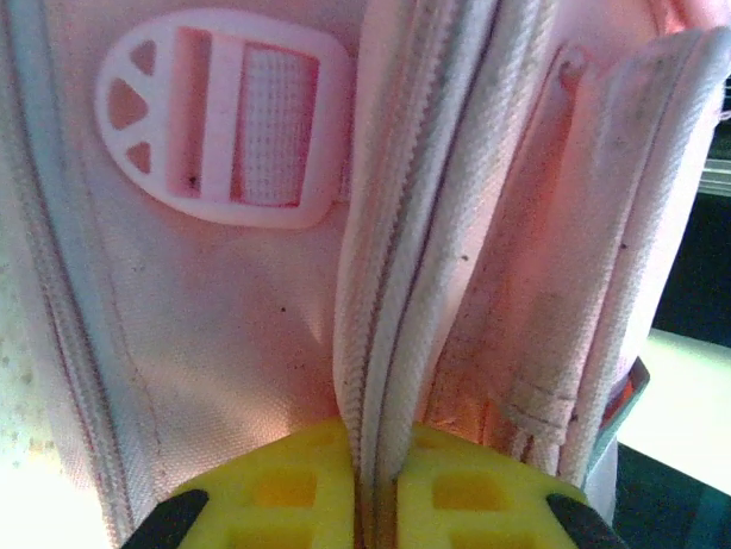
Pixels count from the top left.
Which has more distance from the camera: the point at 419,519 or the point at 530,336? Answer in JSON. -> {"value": "point at 530,336"}
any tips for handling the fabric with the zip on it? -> Pinch the raised seam firmly and lift slowly
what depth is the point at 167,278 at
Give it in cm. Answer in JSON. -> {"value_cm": 9.0}
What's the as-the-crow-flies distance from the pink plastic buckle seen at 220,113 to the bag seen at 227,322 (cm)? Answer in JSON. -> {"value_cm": 4.1}
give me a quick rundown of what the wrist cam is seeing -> A close-up of a pink fabric item, probably a bag or backpack, with zippered seams and a plastic strap adjuster at the upper left. Two gripper fingers at the bottom are closed on a raised zippered edge of the fabric. Bright and dark background areas show at the right side.
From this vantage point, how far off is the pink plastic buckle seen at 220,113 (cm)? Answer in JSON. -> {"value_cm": 7.8}
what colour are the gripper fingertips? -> Yellow, with black parts
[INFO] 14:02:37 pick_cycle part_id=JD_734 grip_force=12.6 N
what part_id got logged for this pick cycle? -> JD_734
